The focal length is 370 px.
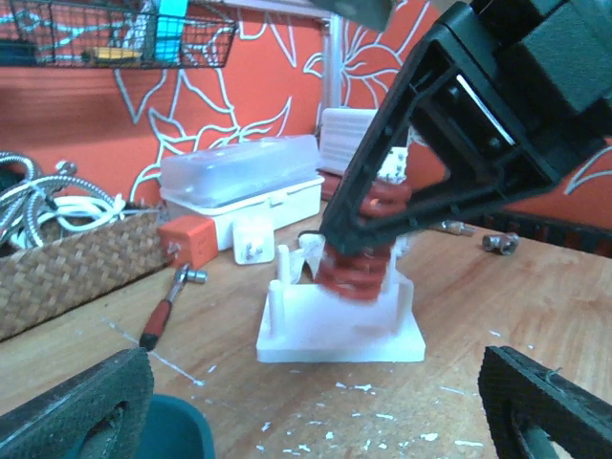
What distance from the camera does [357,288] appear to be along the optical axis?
158 millimetres

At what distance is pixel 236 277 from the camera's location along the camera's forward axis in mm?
504

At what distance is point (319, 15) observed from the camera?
0.831 metres

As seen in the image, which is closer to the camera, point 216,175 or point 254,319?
point 254,319

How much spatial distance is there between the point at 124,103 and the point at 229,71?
0.214 metres

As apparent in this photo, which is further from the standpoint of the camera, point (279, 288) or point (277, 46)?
point (277, 46)

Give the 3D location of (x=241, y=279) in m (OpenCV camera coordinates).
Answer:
(-0.095, 0.061, 0.498)

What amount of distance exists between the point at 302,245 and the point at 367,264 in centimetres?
43.0

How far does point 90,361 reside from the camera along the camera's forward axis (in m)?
0.353

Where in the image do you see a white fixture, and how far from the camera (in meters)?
(339, 337), 0.363 meters

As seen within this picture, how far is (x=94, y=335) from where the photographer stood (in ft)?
1.282

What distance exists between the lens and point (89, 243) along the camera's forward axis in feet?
1.388

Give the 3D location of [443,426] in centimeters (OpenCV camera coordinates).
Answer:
(10.0, 14.7, 28.4)

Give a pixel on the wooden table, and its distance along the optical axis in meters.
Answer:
[497,296], 0.454 meters

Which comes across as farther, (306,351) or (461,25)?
(306,351)

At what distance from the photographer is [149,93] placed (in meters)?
0.619

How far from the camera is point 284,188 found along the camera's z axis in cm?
63.5

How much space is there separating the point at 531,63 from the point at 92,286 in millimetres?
474

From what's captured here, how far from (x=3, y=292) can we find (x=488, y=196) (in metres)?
0.442
